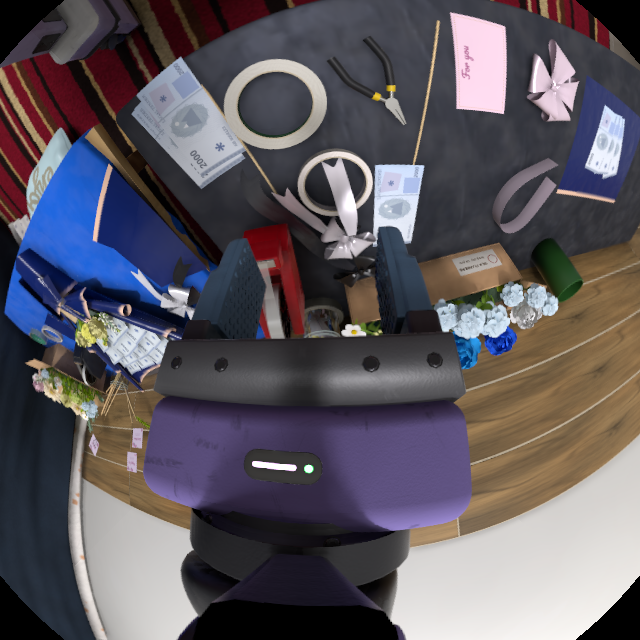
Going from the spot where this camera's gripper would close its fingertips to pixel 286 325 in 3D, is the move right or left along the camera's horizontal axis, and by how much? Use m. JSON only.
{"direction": "left", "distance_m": 0.047}

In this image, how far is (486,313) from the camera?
32.4 centimetres

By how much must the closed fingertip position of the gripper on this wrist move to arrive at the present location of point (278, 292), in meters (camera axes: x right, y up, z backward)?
(-0.053, 0.004, -0.199)

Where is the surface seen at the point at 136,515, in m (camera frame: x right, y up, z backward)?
(-0.581, -0.619, -0.447)

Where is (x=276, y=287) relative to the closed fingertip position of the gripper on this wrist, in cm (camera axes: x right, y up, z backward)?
(-5.7, 1.2, -20.6)

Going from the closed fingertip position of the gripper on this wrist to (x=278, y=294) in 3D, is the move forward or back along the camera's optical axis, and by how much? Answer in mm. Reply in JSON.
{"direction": "forward", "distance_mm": 197}

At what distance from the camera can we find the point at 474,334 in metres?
0.311

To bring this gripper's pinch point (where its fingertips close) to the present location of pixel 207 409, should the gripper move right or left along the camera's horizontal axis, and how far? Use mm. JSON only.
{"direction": "left", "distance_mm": 29}

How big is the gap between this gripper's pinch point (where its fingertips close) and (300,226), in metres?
0.225

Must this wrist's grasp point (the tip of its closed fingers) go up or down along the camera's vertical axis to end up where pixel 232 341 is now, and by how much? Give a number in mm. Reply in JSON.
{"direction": "down", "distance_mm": 39}

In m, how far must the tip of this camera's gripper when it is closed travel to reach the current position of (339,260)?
0.273

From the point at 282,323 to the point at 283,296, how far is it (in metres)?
0.060

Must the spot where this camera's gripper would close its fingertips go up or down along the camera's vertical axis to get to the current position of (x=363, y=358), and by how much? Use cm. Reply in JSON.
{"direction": "down", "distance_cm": 4.3}

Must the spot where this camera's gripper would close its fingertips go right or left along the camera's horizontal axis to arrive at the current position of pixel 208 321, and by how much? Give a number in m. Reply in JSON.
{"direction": "left", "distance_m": 0.039}

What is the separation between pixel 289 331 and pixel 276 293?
86 mm

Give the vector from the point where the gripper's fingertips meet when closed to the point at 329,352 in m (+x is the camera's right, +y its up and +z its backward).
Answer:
(0.005, -0.041, 0.060)

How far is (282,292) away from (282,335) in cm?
8.4

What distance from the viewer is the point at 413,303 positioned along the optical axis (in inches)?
3.14

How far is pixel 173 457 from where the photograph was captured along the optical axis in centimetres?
5.3

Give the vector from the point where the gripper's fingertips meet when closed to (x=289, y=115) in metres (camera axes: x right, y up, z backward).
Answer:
(-0.030, 0.184, -0.070)
